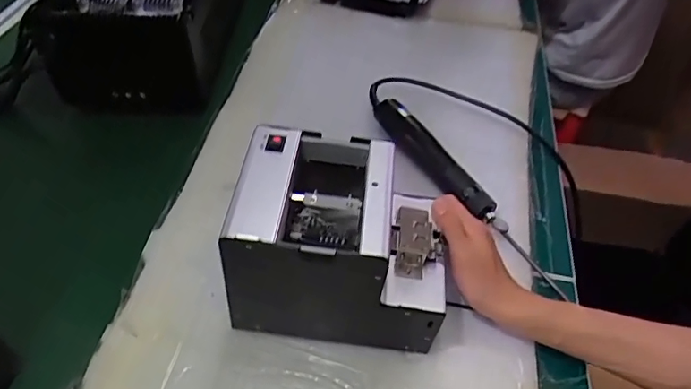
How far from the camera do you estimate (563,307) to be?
0.454 m

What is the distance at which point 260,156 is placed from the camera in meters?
0.426

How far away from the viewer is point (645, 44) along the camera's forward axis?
1.059 metres

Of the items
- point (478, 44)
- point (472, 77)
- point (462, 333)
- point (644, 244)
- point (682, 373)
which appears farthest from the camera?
point (644, 244)

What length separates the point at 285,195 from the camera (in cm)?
41.9

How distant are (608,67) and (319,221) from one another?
2.791 feet

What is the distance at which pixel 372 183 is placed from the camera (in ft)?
1.350

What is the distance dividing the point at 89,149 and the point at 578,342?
2.241 feet

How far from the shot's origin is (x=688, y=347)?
421mm

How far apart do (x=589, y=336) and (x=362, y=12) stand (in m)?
0.622

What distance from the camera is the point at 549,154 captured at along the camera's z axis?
650mm

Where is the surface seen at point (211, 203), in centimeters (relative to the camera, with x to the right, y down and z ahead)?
(-14.8, 0.9, 57.1)

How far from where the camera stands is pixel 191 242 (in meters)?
0.534

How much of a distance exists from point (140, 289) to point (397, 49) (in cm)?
63.6

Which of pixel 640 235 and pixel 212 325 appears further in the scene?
pixel 640 235

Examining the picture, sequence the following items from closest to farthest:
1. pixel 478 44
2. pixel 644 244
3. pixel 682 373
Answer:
pixel 682 373, pixel 478 44, pixel 644 244

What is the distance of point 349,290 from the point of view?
15.87 inches

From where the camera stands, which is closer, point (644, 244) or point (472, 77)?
point (472, 77)

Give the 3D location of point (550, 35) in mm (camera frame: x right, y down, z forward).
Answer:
(420, -325, 1056)

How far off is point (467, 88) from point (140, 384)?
859mm

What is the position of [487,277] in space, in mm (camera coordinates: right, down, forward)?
(127, 74, 460)

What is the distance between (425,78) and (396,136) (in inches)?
18.06
